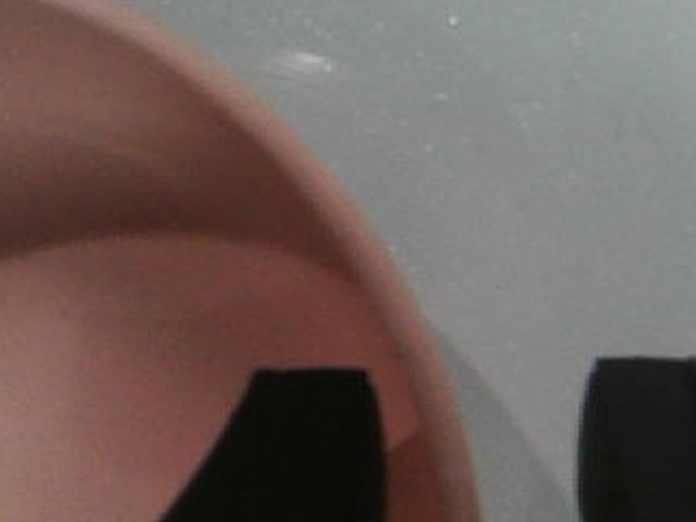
depth to the point at (381,349) - 15.7 cm
depth to the point at (377,31) - 15.9 cm
depth to the point at (140,451) - 17.0 cm
